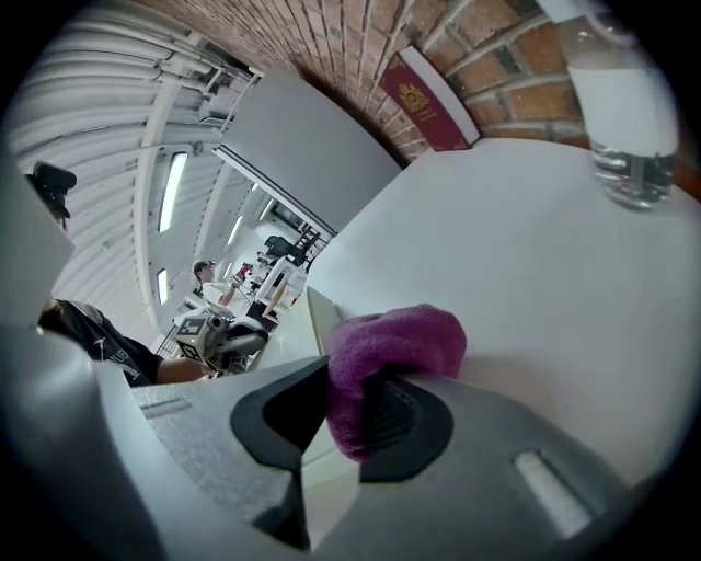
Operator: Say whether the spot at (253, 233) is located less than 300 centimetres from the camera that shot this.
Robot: no
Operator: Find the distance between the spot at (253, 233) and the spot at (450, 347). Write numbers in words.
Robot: four hundred eighty-one centimetres
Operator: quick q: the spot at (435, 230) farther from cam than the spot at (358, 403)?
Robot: yes
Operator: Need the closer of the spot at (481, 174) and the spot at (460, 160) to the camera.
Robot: the spot at (481, 174)
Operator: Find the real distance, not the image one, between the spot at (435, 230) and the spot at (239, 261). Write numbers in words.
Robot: five hundred eight centimetres
